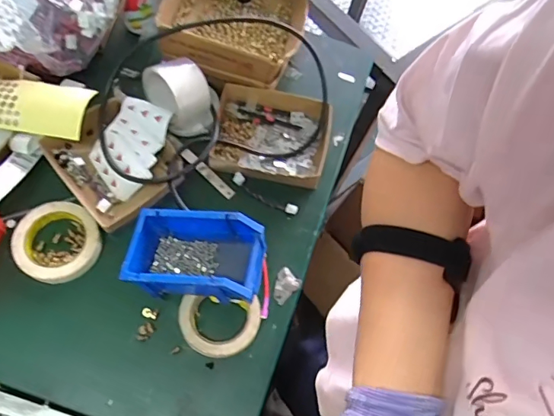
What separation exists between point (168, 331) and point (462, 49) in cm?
49.5

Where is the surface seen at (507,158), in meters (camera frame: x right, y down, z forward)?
(0.121, -0.026, 0.243)

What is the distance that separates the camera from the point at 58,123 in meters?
0.659

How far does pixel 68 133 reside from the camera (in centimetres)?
65.3

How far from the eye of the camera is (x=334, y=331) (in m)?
0.537

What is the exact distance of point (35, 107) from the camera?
66.4 cm

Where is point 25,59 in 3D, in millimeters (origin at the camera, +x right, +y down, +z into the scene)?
(-378, -224, 703)

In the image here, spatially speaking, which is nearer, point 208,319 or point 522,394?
point 522,394

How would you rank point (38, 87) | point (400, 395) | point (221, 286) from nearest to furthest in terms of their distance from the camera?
1. point (400, 395)
2. point (221, 286)
3. point (38, 87)

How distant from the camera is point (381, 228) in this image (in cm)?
35.6

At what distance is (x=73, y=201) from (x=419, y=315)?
0.512 metres

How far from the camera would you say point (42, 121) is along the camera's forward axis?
2.168 ft

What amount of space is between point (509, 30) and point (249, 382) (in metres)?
0.520

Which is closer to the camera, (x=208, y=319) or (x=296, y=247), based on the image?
(x=208, y=319)

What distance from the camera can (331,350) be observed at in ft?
1.742

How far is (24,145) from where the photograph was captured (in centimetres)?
66.7

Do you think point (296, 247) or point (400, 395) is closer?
point (400, 395)

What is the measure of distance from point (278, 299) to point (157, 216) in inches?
7.95

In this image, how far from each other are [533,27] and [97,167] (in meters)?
0.620

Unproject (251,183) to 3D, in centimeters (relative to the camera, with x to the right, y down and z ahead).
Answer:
(-3.9, -3.8, 72.0)

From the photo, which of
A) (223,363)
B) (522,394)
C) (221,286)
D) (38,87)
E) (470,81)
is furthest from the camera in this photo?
(38,87)

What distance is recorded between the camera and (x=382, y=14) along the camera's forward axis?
8.562 feet

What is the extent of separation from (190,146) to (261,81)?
0.153 metres
